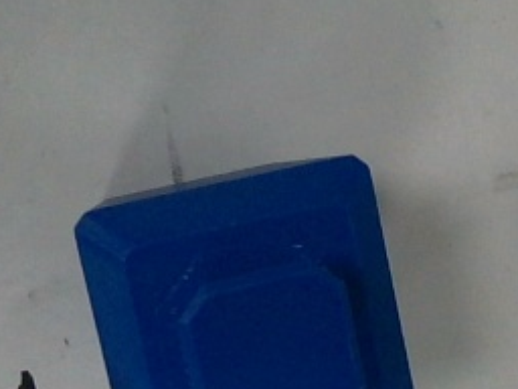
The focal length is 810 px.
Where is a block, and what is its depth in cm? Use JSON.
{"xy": [237, 286], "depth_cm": 10.5}
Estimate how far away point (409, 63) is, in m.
0.195
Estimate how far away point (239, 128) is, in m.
0.188
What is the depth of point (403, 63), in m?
0.195
